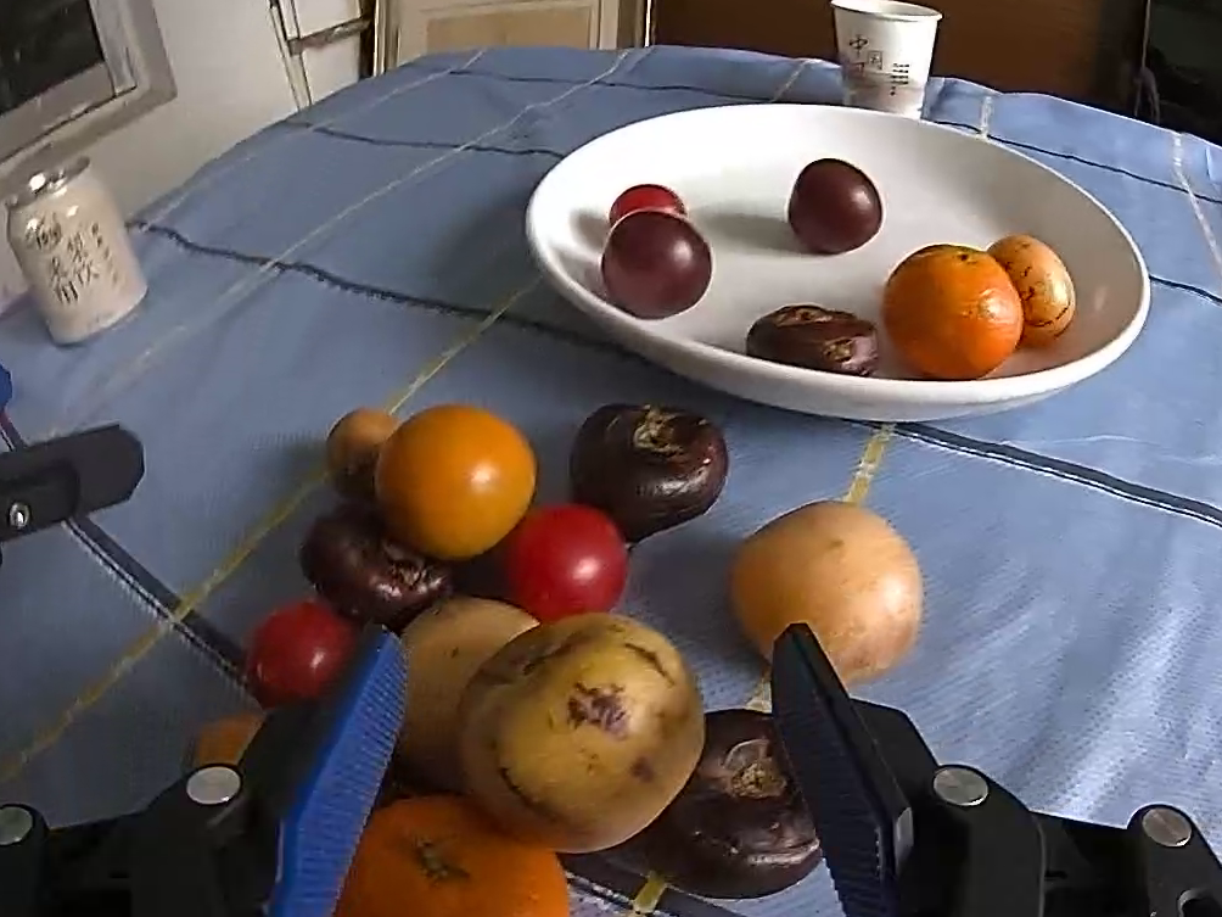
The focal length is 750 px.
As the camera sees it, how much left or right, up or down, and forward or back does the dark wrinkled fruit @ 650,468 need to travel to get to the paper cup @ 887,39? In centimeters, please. right: 17.1; up: 26.3; forward: 19.7
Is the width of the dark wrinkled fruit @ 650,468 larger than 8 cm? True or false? false
